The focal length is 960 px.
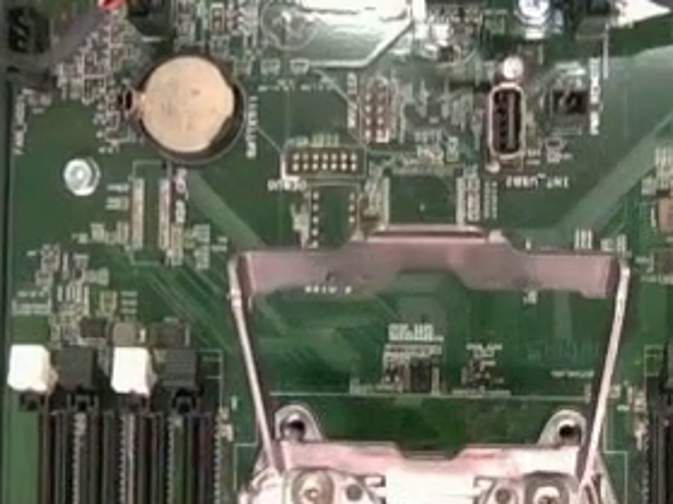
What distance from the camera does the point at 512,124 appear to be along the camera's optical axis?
7.43 inches

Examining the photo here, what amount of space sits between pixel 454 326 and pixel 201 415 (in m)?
0.055

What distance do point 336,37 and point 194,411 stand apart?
0.269 ft

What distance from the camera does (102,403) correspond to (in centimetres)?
19.4

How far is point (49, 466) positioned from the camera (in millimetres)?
198

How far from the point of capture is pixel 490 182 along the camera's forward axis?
196 mm

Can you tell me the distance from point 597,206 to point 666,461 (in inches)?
2.09

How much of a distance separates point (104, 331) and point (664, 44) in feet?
0.426

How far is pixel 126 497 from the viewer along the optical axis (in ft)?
0.647

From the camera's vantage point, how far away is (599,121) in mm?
195

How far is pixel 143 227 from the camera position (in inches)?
8.00

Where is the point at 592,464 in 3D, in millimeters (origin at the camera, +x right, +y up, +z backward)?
(47, -39, -173)

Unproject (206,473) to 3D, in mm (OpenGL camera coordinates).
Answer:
(-26, -45, -195)

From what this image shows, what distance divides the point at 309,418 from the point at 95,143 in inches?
2.90

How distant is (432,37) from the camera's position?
20.0 cm

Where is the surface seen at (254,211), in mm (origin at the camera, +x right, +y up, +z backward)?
(-17, 8, -201)

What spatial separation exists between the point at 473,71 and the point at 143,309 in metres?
0.085

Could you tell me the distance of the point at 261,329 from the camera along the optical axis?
7.80 inches
